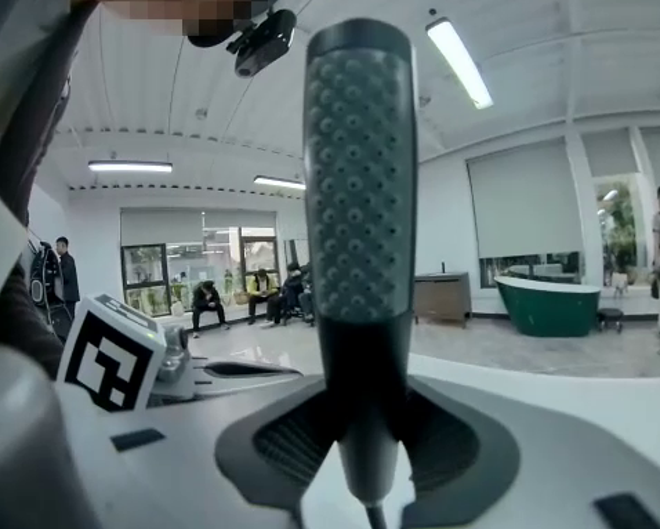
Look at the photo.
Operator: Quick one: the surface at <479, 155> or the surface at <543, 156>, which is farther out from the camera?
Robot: It's the surface at <479, 155>.
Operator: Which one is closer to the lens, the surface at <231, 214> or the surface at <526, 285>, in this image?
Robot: The surface at <526, 285> is nearer the lens.
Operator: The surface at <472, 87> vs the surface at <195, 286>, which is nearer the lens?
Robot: The surface at <472, 87> is closer.
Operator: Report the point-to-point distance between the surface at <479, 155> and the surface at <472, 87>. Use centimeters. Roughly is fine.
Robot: approx 157 cm
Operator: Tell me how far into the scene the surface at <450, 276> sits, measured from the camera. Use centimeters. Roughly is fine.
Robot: The surface at <450, 276> sits about 247 cm away.
